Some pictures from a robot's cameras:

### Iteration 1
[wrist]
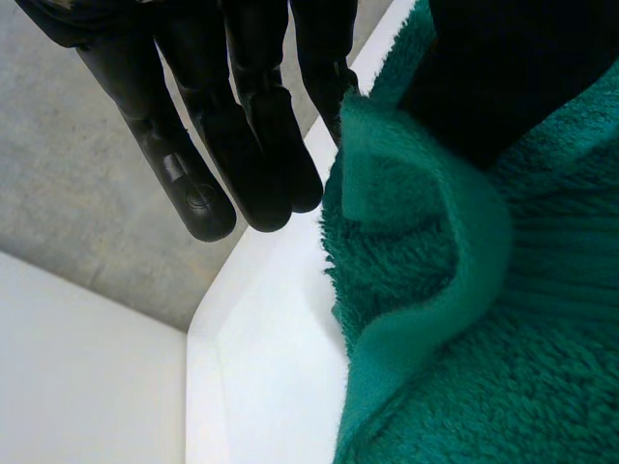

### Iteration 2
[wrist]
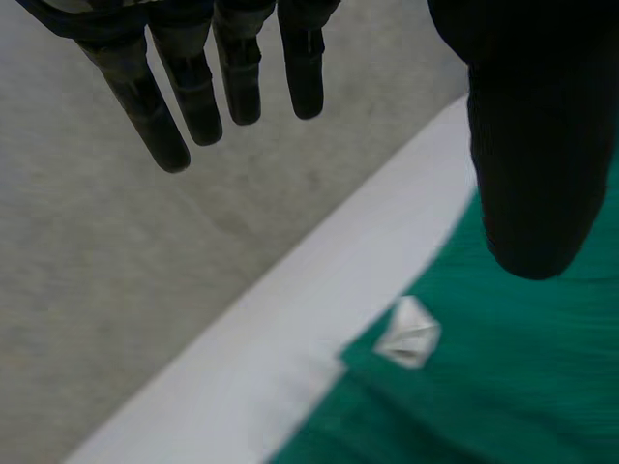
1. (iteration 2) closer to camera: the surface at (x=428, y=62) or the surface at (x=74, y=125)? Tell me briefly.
The surface at (x=74, y=125), it seems.
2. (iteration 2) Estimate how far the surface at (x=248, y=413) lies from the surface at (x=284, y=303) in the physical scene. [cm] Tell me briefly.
approx 16.9 cm
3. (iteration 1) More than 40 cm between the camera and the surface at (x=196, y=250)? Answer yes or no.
Yes.
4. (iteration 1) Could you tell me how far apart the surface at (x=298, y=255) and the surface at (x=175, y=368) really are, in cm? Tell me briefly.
It's about 22.5 cm.
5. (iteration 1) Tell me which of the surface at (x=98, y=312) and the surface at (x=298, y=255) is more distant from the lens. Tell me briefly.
The surface at (x=98, y=312) is further away.
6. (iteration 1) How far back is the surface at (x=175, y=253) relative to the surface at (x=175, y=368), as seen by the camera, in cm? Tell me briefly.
Roughly 8.3 cm.
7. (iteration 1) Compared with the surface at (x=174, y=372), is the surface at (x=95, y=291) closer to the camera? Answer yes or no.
No.
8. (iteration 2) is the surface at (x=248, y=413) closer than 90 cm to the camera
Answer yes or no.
Yes.
